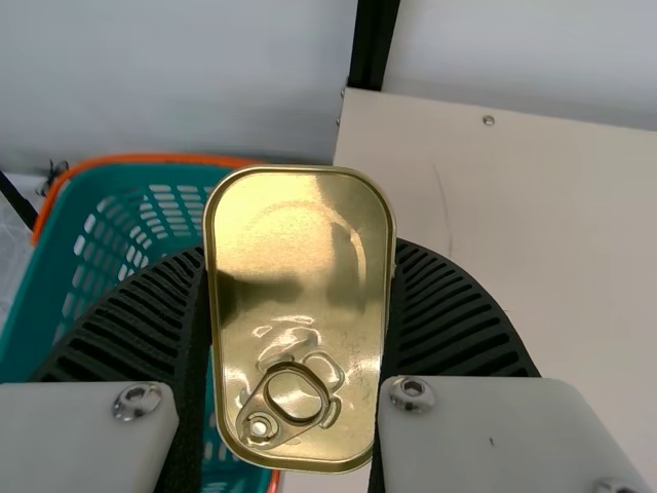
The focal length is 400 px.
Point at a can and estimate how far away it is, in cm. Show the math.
Location: (300, 236)
Opposite edges: (293, 470), (300, 166)
Size in pixels = √((300 − 293)² + (470 − 166)²) = 304 px
Physical size ≈ 9.3 cm
Depth = focal length × physical size ÷ size in pixels = 400 × 9.3 ÷ 304 = 12.2 cm
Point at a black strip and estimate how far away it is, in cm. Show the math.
Location: (368, 15)
Opposite edges: (353, 40), (389, 45)
Size in pixels = √((389 − 353)² + (45 − 40)²) = 36 px
Physical size ≈ 3.8 cm
Depth = focal length × physical size ÷ size in pixels = 400 × 3.8 ÷ 36 = 42.2 cm
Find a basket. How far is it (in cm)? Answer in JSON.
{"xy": [126, 213], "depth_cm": 52.7}
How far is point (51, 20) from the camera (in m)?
0.490
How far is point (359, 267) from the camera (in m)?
0.113
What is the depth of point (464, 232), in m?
0.406
